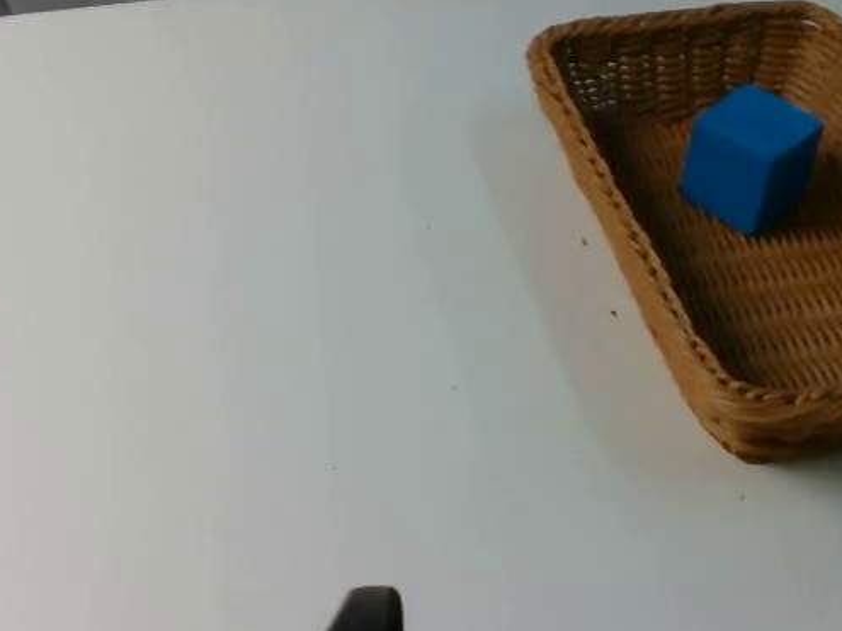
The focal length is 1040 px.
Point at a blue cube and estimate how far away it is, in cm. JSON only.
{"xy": [750, 157], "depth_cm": 53.8}
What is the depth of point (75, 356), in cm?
51.6
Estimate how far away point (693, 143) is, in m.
0.56
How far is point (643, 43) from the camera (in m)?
0.61
